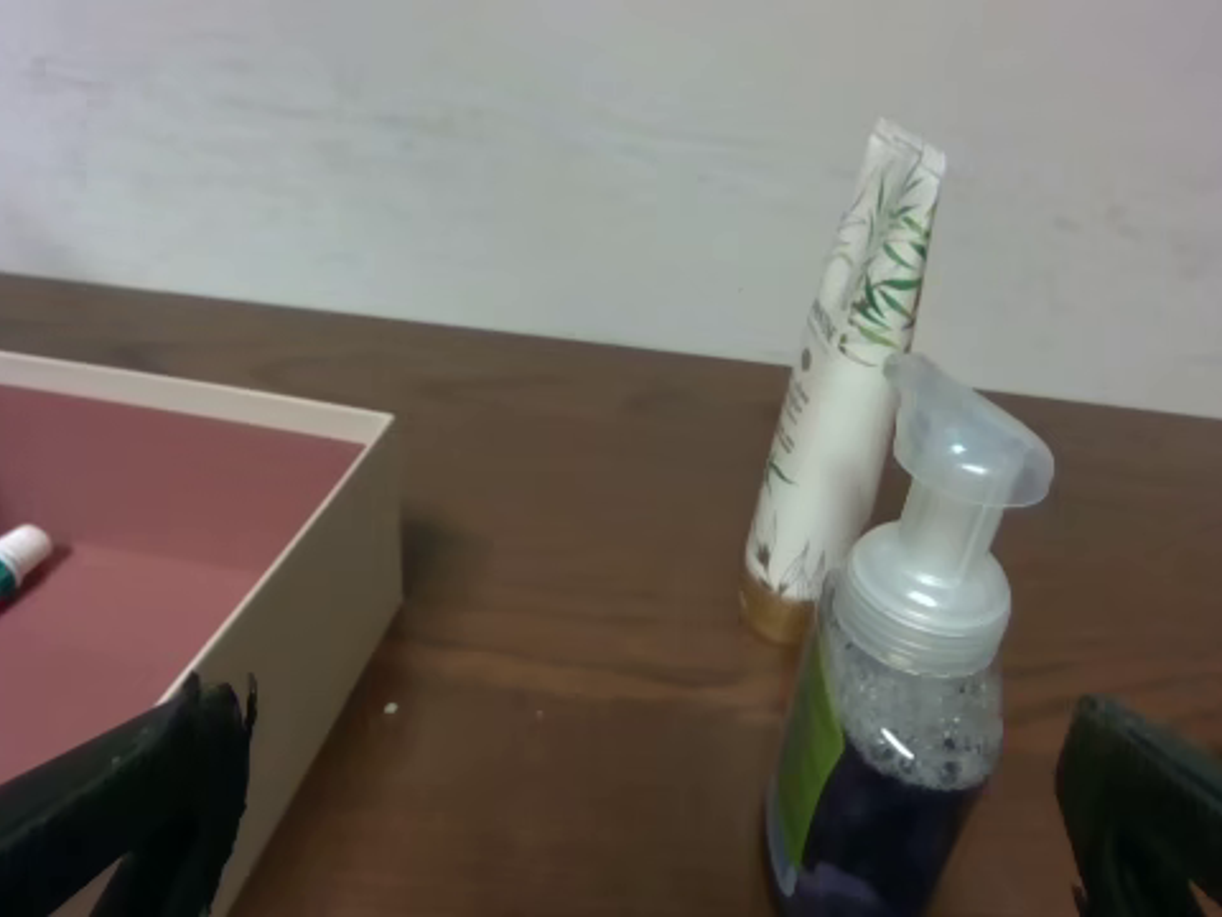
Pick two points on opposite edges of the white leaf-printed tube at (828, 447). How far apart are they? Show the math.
True size ≈ 20.5 cm
Opposite edges: (778, 641), (911, 136)
Size in the image = √((911 - 778)² + (641 - 136)²) = 522 px
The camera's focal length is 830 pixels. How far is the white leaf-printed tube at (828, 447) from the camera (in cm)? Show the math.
Distance from the camera = focal length × true size / size in the image = 830 × 20.5 / 522 = 32.6 cm
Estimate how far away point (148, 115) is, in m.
0.538
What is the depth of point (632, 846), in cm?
26.7
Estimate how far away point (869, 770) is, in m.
0.195
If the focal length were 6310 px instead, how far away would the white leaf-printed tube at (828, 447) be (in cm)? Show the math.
Distance from the camera = focal length × true size / size in the image = 6310 × 20.5 / 522 = 247.8 cm
